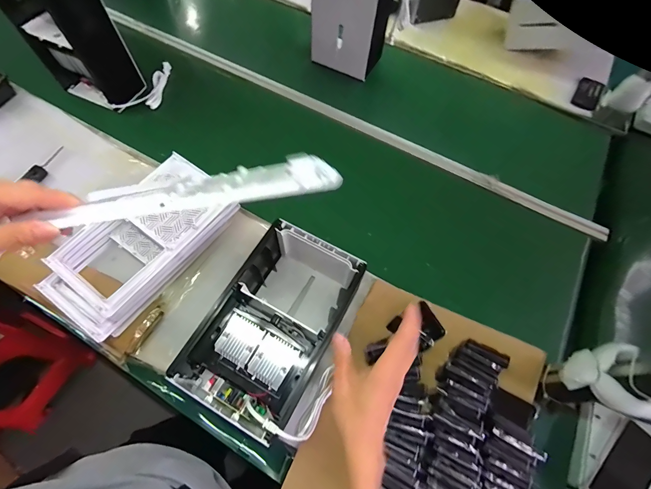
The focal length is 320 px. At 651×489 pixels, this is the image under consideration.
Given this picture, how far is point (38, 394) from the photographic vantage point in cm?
121.7

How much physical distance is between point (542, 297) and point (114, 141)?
1.255 metres

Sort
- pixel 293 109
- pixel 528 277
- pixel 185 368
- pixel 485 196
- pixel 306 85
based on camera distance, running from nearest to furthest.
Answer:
1. pixel 185 368
2. pixel 528 277
3. pixel 485 196
4. pixel 293 109
5. pixel 306 85

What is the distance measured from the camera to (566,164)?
83.3cm

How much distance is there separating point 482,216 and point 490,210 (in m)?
0.028

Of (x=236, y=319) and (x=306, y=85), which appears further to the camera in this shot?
(x=306, y=85)

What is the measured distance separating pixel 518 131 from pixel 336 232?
24.20 inches

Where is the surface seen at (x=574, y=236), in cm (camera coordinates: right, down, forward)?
(63.1, -2.1, 80.8)

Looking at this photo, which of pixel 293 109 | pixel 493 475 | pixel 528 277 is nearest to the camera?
pixel 493 475

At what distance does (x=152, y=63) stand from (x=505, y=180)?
1158mm

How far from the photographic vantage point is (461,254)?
0.955m

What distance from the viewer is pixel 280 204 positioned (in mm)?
1035

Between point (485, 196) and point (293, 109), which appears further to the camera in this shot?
point (293, 109)

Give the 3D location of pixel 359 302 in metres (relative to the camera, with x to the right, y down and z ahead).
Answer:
(0.077, 0.130, 0.714)

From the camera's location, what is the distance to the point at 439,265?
38.53 inches

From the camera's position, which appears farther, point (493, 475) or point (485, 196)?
point (485, 196)

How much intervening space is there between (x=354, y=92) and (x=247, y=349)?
966 mm

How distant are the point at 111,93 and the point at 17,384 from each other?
1.065 meters

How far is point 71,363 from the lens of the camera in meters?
1.299

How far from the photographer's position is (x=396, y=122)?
1.126 m

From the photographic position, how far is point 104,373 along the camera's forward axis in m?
1.343

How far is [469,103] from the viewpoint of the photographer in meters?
1.018

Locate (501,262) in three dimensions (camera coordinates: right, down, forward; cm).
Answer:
(49.0, 5.1, 88.5)
